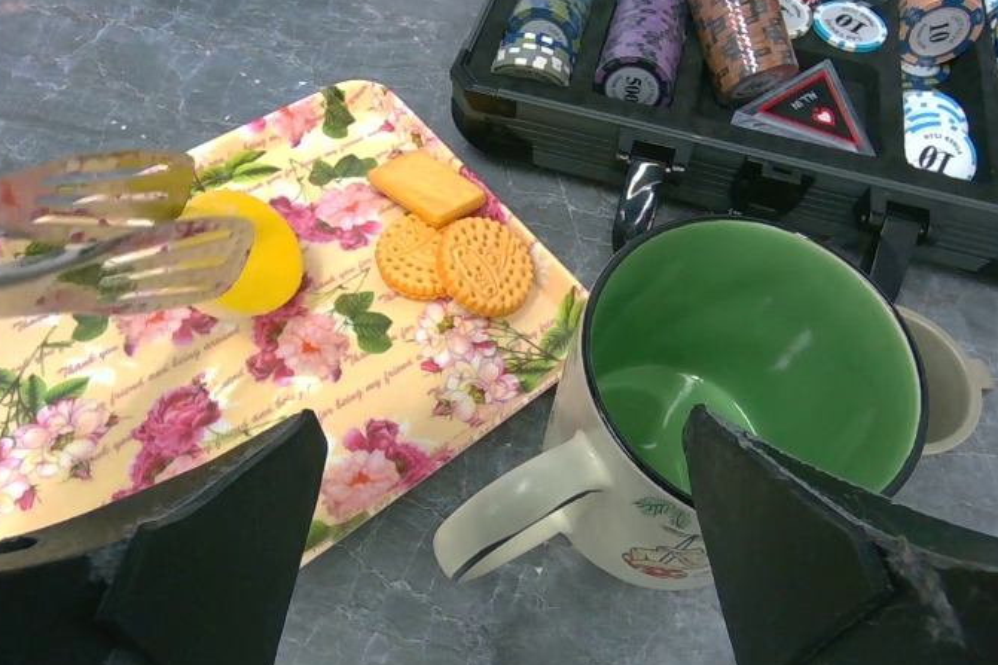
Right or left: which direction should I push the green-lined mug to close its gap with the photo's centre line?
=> left
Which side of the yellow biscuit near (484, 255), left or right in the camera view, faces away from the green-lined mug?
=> left
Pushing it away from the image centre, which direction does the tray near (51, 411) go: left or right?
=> left
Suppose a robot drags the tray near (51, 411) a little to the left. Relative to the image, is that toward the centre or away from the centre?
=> away from the centre
